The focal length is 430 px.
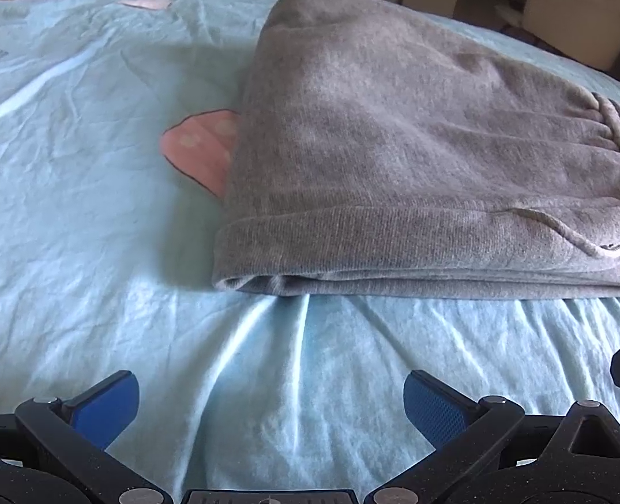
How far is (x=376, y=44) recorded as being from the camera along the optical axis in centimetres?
26.7

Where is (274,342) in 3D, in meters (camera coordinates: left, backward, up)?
(0.015, -0.189, -0.040)

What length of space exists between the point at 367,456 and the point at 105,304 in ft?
0.442

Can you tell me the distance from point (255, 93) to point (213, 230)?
91 millimetres

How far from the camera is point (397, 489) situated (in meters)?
0.064

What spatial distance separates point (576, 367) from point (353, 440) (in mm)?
135

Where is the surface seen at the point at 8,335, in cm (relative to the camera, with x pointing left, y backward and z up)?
(13.9, -16.4, -3.8)

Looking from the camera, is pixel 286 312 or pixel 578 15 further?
pixel 578 15

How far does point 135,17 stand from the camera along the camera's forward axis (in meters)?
0.432

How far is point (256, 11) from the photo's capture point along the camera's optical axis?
466 millimetres

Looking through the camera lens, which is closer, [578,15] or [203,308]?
[203,308]

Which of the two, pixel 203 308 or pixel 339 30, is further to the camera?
pixel 339 30

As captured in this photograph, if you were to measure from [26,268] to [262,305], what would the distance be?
0.126 meters

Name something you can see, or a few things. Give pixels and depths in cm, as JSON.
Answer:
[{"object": "light blue bed sheet", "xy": [35, 211], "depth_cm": 21.9}]

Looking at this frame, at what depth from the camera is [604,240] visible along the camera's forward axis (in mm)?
184

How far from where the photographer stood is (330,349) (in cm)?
19.2

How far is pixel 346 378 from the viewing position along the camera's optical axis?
7.24 inches

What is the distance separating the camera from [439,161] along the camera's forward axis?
0.222 m
